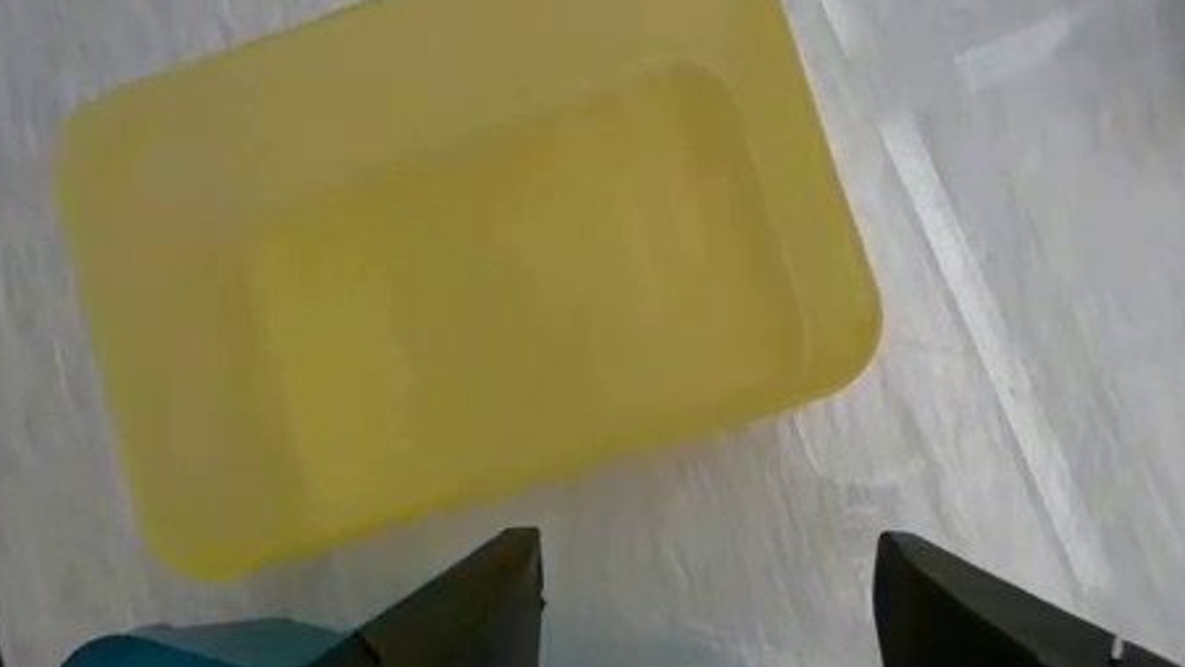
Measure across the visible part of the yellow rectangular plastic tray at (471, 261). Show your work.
Physical span ≈ 23.0 cm
Opposite edges: (95, 345), (817, 128)
Span in the image = √((817 - 95)² + (345 - 128)²) = 754 px
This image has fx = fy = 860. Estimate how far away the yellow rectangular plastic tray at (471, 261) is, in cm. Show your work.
Depth = focal length × physical span / span in the image = 860 × 23.0 / 754 = 26.2 cm
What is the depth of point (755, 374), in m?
0.263
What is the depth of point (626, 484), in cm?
26.7
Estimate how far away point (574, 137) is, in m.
0.271
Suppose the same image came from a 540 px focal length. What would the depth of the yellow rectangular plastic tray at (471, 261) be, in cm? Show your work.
Depth = focal length × physical span / span in the image = 540 × 23.0 / 754 = 16.5 cm
